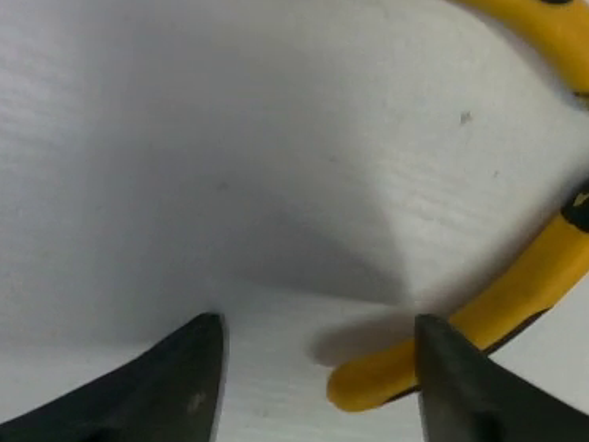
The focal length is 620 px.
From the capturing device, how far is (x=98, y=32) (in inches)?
4.58

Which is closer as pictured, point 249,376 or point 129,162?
point 129,162

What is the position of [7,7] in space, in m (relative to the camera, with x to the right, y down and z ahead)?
(-0.050, -0.037, 0.113)

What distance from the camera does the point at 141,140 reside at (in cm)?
12.6

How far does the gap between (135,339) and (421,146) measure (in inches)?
3.10

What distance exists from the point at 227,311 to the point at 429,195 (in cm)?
5.4

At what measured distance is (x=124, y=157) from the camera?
0.416 ft

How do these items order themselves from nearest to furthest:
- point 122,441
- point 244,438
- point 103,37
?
point 122,441 → point 103,37 → point 244,438

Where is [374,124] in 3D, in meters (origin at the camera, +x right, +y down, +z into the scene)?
(0.017, -0.020, 0.131)

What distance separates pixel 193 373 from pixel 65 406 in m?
0.036

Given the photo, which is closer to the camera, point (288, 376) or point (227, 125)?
point (227, 125)

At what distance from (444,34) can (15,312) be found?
0.109 m

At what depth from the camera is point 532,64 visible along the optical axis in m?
0.130

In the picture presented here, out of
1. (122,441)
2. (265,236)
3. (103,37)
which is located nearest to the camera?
(122,441)

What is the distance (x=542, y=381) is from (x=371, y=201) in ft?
0.265

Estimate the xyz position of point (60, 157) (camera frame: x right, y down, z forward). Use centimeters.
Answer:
(-4.5, -1.2, 12.5)

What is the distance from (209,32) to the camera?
11.9 cm

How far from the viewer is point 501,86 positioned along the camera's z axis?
13.1cm

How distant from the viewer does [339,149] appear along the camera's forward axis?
0.132 metres

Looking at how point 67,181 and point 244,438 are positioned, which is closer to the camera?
point 67,181

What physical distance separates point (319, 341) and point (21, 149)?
79mm

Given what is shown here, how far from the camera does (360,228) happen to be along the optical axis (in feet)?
0.462

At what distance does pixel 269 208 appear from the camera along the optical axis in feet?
0.445
